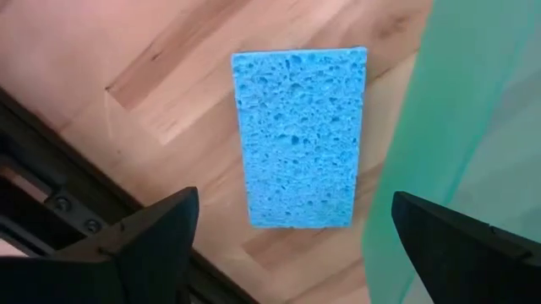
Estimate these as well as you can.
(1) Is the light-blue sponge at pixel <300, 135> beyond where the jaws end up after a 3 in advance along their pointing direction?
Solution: No.
